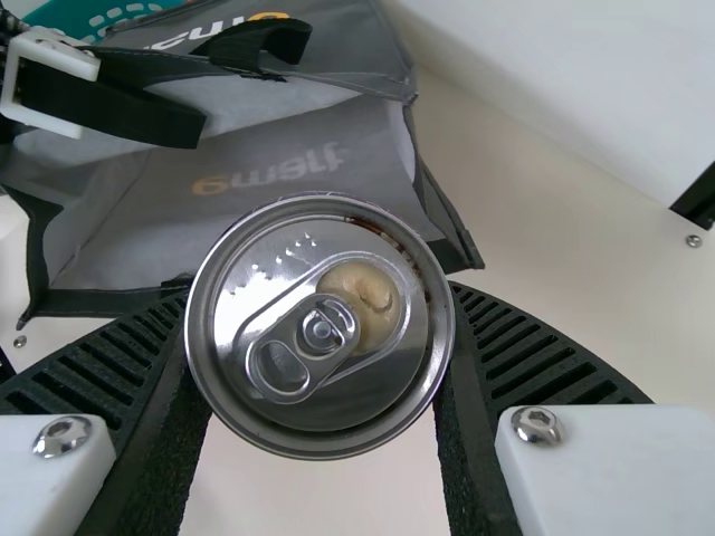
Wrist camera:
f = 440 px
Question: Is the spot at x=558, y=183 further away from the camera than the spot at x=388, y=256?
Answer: yep

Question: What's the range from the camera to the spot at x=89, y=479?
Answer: 6.0cm

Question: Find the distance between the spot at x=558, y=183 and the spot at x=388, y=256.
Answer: 44.4cm

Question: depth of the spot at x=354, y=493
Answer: 38.4cm

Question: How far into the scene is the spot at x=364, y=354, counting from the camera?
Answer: 9.1cm

